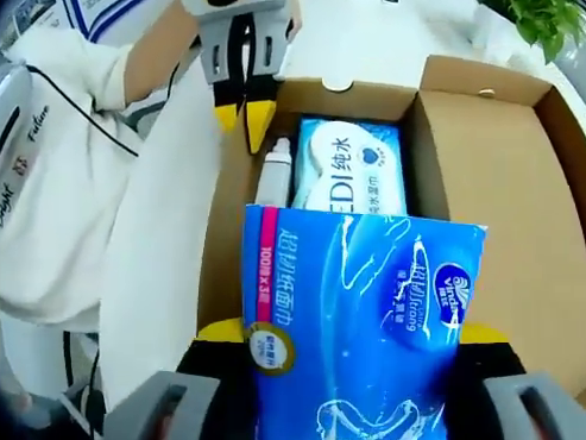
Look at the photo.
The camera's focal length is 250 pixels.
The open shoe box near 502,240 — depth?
12.4 centimeters.
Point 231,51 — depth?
17.1 centimeters.
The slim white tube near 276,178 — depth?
22.5 centimeters.
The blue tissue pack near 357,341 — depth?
6.9 centimeters.
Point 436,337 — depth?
6.7 centimeters.
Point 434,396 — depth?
6.4 centimeters.
